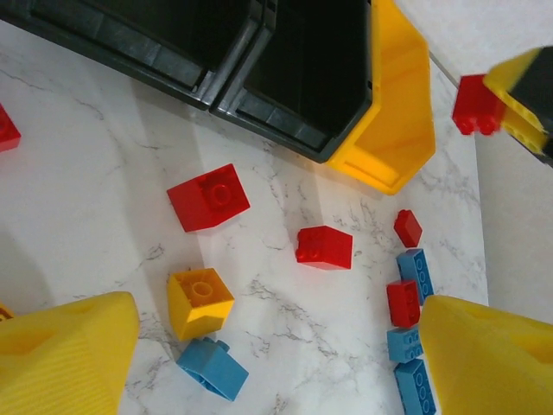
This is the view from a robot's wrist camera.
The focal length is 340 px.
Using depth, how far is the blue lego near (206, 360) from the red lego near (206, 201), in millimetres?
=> approx. 96 millimetres
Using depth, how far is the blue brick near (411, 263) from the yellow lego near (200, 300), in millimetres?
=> approx. 290 millimetres
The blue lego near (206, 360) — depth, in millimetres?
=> approx. 201 millimetres
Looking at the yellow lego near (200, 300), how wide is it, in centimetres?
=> approx. 4.1 centimetres
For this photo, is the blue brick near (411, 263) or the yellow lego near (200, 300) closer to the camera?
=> the yellow lego
